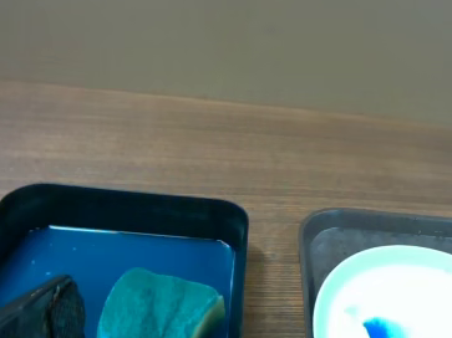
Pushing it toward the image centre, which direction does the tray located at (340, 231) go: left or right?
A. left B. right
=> A
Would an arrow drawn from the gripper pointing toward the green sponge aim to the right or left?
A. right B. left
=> B
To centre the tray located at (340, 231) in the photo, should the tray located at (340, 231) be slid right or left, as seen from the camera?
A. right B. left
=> B
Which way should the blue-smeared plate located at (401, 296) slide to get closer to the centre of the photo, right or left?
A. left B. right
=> A
